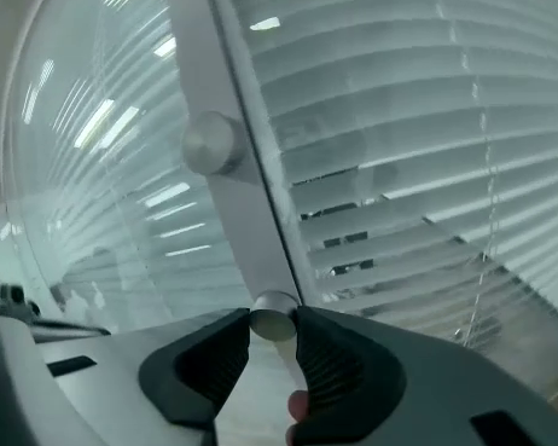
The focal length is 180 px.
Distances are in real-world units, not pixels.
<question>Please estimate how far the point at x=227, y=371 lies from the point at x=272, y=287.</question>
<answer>roughly 53 millimetres</answer>
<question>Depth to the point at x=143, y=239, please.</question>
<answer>roughly 188 millimetres</answer>
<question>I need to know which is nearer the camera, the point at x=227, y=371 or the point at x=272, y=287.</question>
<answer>the point at x=227, y=371</answer>
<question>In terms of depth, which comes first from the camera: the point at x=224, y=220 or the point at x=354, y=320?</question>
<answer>the point at x=354, y=320</answer>
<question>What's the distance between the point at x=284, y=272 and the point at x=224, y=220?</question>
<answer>roughly 46 millimetres</answer>
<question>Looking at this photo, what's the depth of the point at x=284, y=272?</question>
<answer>roughly 105 millimetres</answer>
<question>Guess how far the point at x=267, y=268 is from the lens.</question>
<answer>roughly 106 millimetres</answer>
